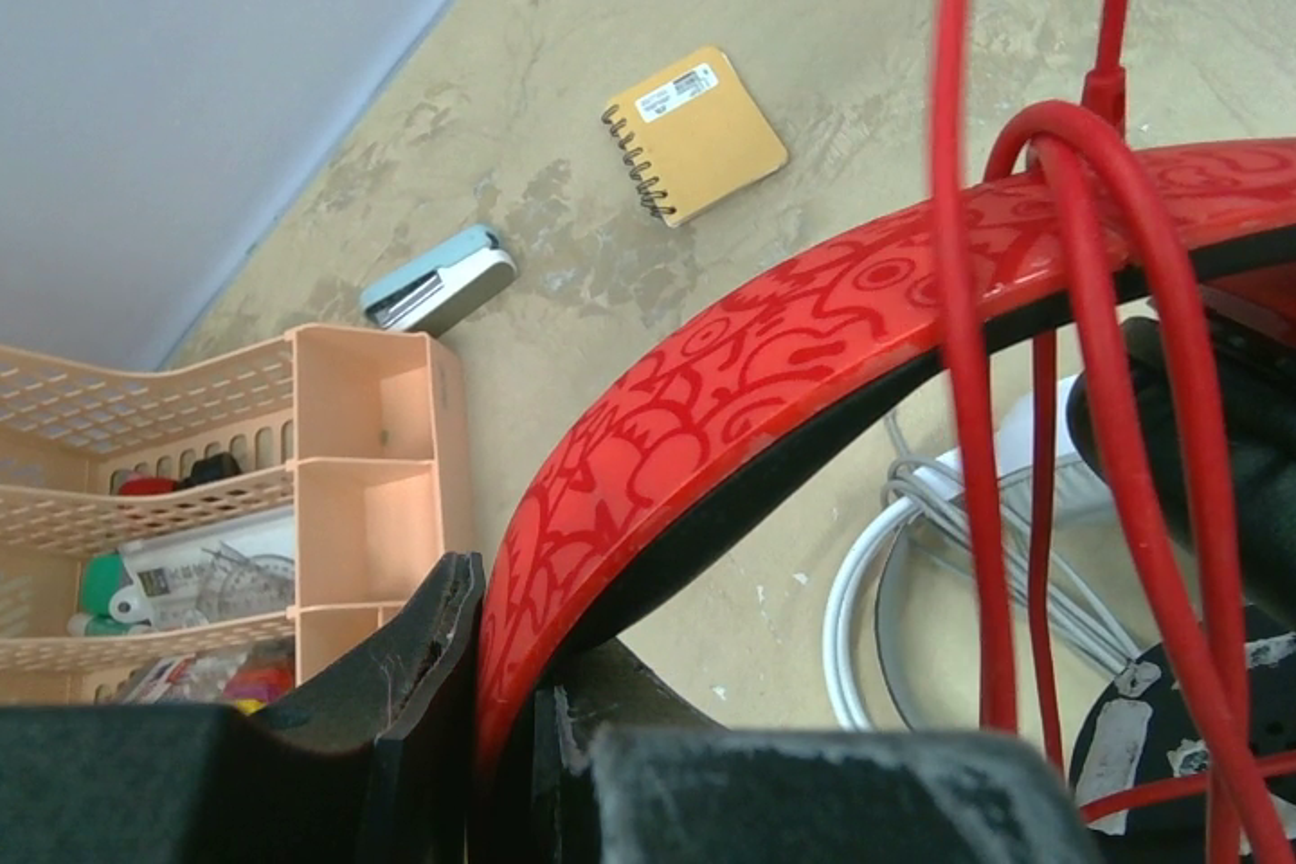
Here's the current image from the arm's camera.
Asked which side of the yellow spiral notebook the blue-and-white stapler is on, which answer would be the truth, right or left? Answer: Left
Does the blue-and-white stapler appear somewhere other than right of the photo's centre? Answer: Yes
